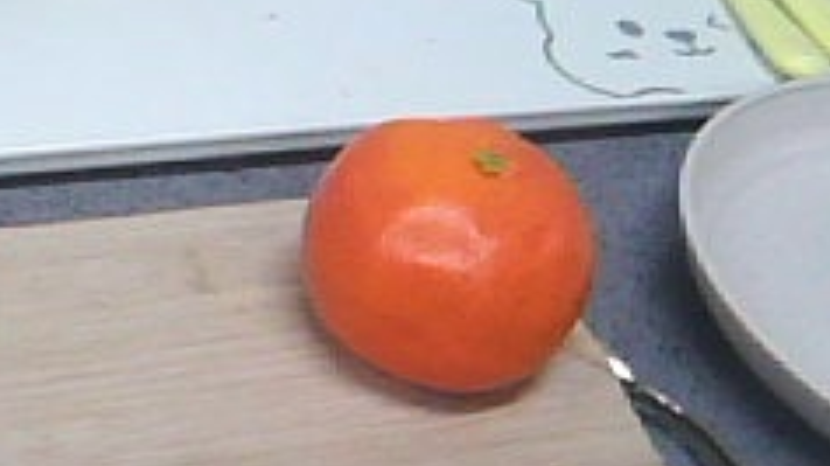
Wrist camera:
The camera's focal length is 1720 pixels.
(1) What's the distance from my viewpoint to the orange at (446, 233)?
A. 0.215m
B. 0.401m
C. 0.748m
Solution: B
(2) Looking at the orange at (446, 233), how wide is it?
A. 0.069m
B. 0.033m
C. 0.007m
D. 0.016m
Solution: A
